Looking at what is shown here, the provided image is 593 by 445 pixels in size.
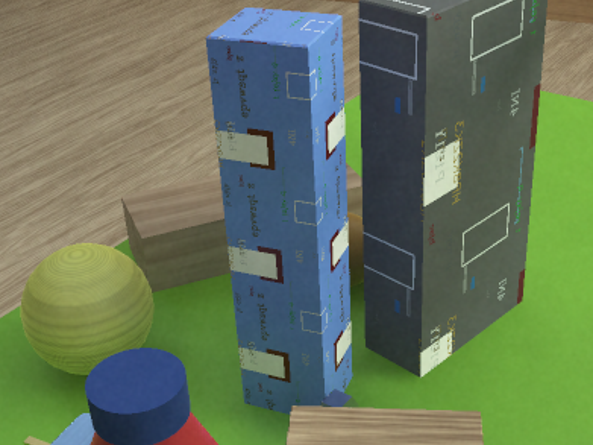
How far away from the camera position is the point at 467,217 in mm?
463

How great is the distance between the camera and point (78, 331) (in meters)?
0.460

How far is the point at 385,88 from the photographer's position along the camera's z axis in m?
0.421

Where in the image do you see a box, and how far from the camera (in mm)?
(284, 201), 402 mm

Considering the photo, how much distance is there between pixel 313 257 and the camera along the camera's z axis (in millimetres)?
411

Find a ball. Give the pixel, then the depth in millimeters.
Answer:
(85, 307), 460 millimeters

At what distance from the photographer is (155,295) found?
1.831ft

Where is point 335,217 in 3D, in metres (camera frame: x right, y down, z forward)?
(0.017, -0.002, 0.423)

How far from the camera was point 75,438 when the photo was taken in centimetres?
39.7

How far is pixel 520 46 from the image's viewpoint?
445 millimetres

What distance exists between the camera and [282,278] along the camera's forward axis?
0.424 meters

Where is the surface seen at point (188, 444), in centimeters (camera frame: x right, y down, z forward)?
(-3.3, 6.7, 29.2)
